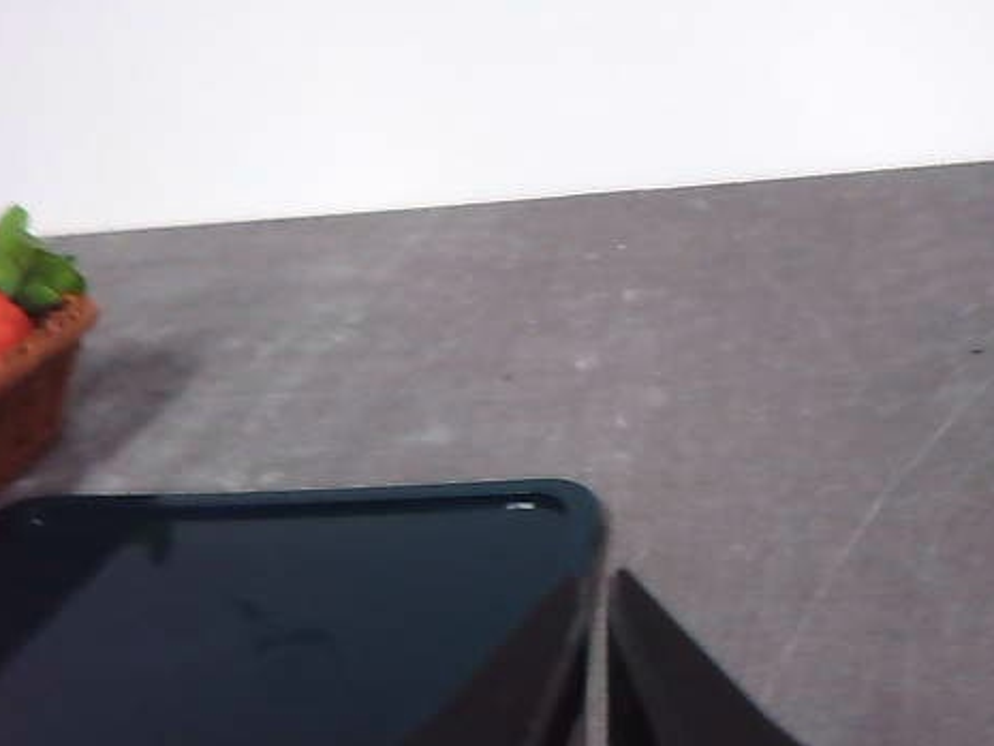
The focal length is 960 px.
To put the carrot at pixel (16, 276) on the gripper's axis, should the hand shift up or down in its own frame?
Down

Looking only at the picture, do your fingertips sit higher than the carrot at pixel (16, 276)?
Nope

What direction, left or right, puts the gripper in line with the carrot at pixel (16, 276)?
Left

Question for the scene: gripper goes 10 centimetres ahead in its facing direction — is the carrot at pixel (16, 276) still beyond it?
Yep

